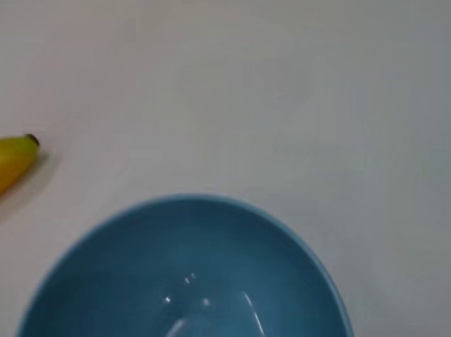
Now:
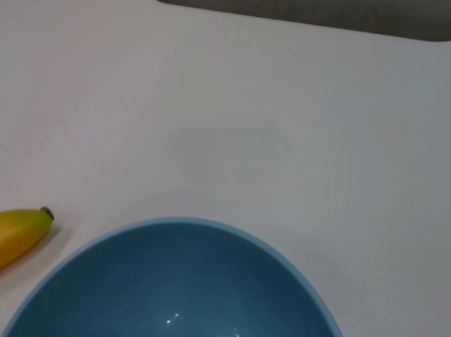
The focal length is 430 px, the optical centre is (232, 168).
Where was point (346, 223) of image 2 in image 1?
[339, 125]
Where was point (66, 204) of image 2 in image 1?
[52, 130]
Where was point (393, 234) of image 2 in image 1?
[388, 132]
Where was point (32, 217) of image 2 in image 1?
[17, 144]
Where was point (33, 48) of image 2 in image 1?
out of view
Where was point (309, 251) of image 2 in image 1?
[301, 156]
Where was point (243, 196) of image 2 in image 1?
[231, 107]
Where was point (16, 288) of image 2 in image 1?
[11, 215]
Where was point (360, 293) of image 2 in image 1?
[354, 192]
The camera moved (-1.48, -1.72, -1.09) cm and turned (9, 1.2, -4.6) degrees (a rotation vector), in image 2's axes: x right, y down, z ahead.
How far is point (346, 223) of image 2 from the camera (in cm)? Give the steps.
In image 1: (339, 125)
Lens distortion: small
Corrected for the turn = (339, 125) rotated by (-9, -1.2, 4.6) degrees = (330, 201)
Shift in y = 201 - 223 = -22 px
Pixels from centre = 201 - 168 = 33 px
Depth = (focal length · move down - pixels from centre · move ahead) / shift = (430 · (-1.72) - 33 · (-1.09)) / (-22) = (-739.6 - (-35.97)) / (-22) = -703.63 / (-22) = 32.0 cm
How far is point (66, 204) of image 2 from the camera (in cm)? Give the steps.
In image 1: (52, 130)
Lens distortion: small
Corrected for the turn = (52, 130) rotated by (-9, -1.2, 4.6) degrees = (43, 183)
Shift in x = 43 - 66 = -23 px
Pixels from centre = 43 - 232 = -189 px
Depth = (focal length · move right - pixels from centre · move ahead) / shift = (430 · (-1.48) - (-189) · (-1.09)) / (-23) = (-636.4 - 206.01) / (-23) = -842.41 / (-23) = 36.6 cm
